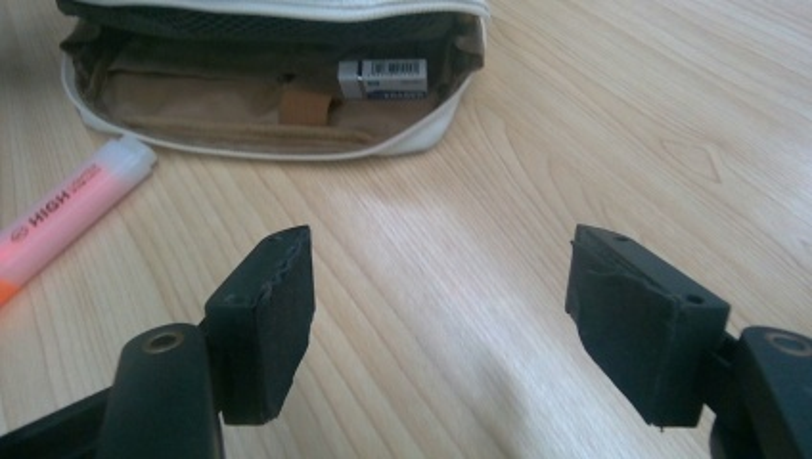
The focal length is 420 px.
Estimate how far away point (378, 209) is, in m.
0.190
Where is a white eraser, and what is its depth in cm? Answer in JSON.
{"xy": [383, 79], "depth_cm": 20.0}
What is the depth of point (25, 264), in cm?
17.9
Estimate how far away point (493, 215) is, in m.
0.185
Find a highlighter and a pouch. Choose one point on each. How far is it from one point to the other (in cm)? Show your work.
Highlighter: at (67, 215), depth ≈ 18.7 cm
Pouch: at (422, 134), depth ≈ 19.6 cm
Difference in the image plane ≈ 16.5 cm
Depth difference = 19.6 − 18.7 = 0.9 cm
Distance = √(difference in the image plane² + depth difference²) = √(16.5² + 0.9²) = 16.5 cm
